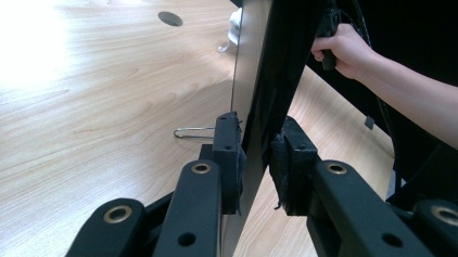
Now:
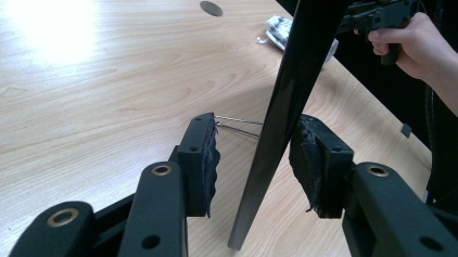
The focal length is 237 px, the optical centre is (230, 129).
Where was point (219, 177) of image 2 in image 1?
hidden
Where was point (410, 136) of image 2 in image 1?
[374, 127]
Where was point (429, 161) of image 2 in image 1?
[391, 149]
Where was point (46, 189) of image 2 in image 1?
out of view
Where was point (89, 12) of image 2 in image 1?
[35, 31]
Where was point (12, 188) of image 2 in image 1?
out of view
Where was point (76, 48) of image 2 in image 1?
[21, 71]
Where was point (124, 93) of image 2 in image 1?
[78, 115]
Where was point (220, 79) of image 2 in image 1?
[182, 90]
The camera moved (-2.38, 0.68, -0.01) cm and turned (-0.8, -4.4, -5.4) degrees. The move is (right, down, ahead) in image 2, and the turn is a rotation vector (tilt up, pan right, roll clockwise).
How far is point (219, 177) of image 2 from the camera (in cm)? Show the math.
Match in image 1: hidden, so can't triangulate
Depth by eye ≈ 26.7 cm
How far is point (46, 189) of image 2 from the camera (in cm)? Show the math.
Match in image 1: out of view, so can't triangulate
Depth by eye ≈ 19.5 cm
